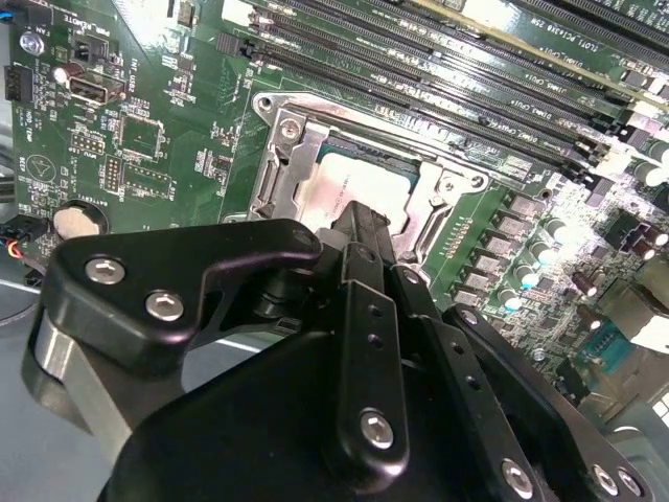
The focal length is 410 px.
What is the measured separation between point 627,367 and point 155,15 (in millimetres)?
269

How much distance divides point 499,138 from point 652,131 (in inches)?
2.51

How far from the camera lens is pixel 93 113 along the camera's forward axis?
167mm

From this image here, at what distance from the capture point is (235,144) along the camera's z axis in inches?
6.83

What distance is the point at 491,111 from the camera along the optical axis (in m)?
0.163

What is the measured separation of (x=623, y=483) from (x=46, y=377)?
4.33 inches

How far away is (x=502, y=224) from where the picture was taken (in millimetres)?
183

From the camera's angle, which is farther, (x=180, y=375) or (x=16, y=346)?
(x=16, y=346)

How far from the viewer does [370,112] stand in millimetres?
165

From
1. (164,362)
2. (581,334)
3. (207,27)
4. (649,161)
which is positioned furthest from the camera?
(581,334)

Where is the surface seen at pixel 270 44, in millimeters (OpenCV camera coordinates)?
(-23, -75, 150)

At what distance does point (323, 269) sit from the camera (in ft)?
0.372

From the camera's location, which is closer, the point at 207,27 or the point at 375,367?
the point at 375,367

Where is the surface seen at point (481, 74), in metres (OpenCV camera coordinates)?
(0.057, -0.066, 0.157)

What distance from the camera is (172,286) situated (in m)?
0.075

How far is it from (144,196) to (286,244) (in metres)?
0.111

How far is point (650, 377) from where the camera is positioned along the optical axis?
0.200 metres

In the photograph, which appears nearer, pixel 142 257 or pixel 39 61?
pixel 142 257

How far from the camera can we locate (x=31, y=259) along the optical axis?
0.187 m

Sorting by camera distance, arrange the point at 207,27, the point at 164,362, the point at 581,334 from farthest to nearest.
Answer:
the point at 581,334 > the point at 207,27 > the point at 164,362

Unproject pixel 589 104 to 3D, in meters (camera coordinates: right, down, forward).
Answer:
(0.101, -0.057, 0.161)

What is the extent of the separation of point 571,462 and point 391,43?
0.140 metres

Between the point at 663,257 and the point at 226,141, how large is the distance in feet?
0.679
